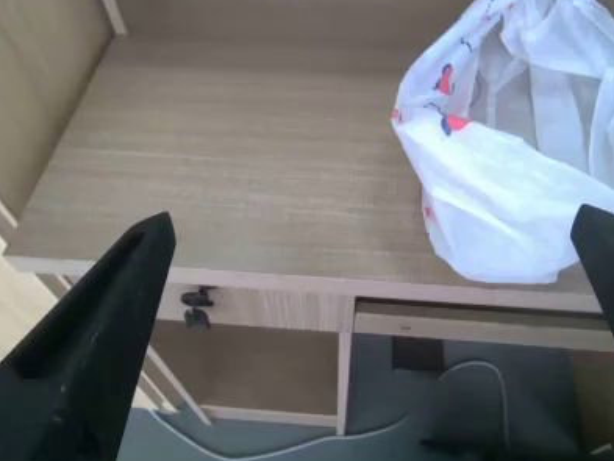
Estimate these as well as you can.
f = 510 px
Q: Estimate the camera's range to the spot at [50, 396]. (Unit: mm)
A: Approximately 78 millimeters
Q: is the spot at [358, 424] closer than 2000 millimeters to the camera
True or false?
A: True
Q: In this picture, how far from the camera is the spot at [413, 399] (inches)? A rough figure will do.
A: Approximately 42 inches
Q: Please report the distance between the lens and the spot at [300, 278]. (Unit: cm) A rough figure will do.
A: Approximately 45 centimeters
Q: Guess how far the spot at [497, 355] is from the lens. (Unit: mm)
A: Approximately 1136 millimeters
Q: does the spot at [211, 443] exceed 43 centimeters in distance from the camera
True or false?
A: True
